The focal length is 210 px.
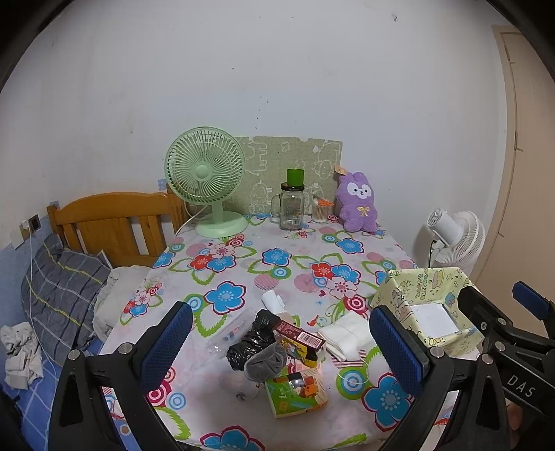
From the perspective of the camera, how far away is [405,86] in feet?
1.80

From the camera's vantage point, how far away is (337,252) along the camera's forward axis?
56.2 centimetres

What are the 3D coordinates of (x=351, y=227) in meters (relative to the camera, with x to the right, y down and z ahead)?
(0.234, -0.048, 0.664)

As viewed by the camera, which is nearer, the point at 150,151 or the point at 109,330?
the point at 109,330

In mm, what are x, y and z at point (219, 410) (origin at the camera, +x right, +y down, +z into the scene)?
(-80, 220, 208)

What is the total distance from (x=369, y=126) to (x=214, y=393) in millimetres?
857

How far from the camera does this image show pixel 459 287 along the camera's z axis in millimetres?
310

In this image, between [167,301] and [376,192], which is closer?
[167,301]

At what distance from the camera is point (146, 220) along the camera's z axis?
73.7 cm

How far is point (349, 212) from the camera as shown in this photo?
66.4cm

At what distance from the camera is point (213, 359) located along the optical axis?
27.9cm

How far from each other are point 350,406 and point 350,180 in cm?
66.1

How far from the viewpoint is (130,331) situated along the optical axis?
29.7 cm

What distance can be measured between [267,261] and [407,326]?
0.35 meters

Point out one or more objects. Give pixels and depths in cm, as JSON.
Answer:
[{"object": "flowered tablecloth", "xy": [278, 271], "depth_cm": 48.5}, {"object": "folded white face mask", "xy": [347, 335], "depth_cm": 29.3}, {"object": "green desk fan", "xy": [208, 180], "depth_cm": 49.6}, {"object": "purple plush rabbit", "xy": [357, 204], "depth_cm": 65.4}, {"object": "grey sock", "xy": [266, 361], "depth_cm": 23.2}, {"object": "crumpled black plastic bag", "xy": [250, 343], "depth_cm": 28.7}]

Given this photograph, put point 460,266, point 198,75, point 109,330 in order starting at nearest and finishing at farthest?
point 109,330, point 198,75, point 460,266

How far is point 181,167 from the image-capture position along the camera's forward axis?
475mm

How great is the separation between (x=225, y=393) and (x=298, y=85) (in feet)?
2.68
